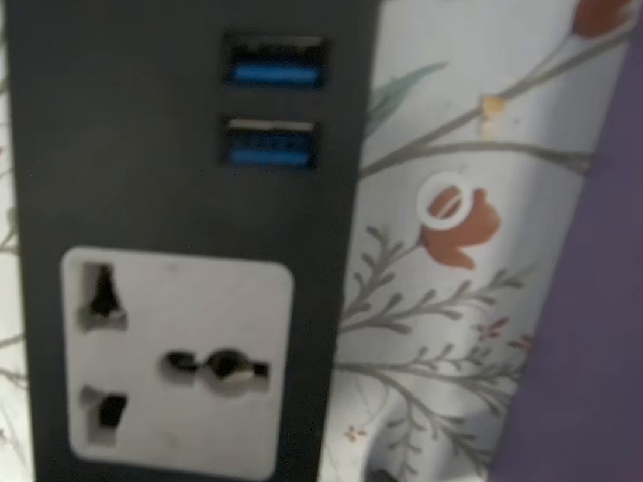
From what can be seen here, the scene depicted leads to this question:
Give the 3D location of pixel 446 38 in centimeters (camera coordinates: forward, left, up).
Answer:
(8.0, -2.0, 3.3)

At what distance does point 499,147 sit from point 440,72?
0.057 feet

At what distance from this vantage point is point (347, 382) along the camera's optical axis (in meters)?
0.090

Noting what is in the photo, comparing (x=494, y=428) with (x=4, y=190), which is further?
(x=494, y=428)

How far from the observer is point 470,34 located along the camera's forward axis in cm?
8.0

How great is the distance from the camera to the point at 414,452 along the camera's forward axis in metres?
0.096

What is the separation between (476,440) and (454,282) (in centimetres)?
3.6

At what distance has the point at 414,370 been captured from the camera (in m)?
0.092

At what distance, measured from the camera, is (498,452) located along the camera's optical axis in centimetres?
9.9

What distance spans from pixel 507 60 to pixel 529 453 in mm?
72

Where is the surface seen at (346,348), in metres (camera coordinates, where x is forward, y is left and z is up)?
(0.089, -0.004, -0.022)

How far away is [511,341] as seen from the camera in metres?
0.093

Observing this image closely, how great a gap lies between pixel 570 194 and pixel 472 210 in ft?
0.057

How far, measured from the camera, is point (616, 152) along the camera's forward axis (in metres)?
0.086

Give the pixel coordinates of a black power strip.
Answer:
(182, 167)

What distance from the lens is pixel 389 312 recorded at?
0.088 meters
